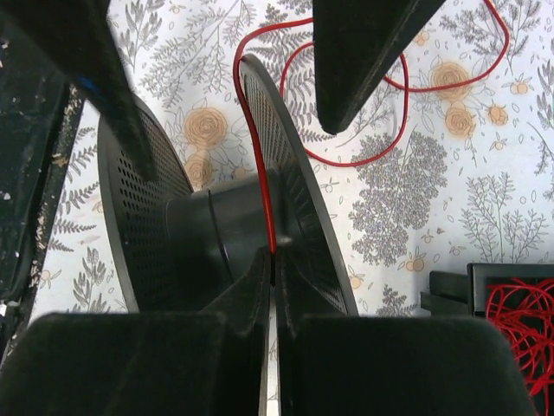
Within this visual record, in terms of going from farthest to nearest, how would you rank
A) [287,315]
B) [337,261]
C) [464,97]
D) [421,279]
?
[464,97] > [421,279] > [337,261] > [287,315]

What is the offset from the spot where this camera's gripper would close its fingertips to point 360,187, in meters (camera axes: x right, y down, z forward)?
(0.077, -0.041, 0.161)

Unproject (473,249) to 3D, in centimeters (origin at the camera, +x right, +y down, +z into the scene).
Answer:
(17.8, 3.4, 30.7)

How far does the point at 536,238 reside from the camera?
31.1 centimetres

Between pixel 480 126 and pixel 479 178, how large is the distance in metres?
0.052

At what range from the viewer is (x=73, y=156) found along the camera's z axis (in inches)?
11.91

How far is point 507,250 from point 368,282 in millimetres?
133

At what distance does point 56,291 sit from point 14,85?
19.5 centimetres

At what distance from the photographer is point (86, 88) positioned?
7.1 centimetres

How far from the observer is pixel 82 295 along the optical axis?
289 millimetres

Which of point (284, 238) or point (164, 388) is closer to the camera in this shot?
point (164, 388)

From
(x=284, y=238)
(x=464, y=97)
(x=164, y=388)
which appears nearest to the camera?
(x=164, y=388)

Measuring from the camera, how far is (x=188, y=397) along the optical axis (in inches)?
1.20

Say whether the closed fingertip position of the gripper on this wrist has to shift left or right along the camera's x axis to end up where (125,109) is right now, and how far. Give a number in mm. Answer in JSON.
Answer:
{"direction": "left", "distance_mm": 34}

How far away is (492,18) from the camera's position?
0.335 m

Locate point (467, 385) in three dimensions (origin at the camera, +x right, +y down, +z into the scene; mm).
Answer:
(17, 16, 30)

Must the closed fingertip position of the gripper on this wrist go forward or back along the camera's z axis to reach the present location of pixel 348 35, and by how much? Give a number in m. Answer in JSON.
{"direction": "back", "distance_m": 0.041}

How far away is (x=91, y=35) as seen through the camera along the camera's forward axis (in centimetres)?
6.2

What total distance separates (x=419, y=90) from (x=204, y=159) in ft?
0.700

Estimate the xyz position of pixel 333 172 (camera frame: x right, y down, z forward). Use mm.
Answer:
(51, -36, 310)

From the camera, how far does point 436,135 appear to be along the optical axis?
1.045ft

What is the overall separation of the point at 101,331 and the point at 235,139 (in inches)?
11.36

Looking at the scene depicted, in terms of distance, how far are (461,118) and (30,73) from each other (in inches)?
16.09

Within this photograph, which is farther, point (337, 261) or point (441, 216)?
point (441, 216)

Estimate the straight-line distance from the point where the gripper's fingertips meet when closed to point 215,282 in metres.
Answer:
0.033

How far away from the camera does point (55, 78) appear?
317mm
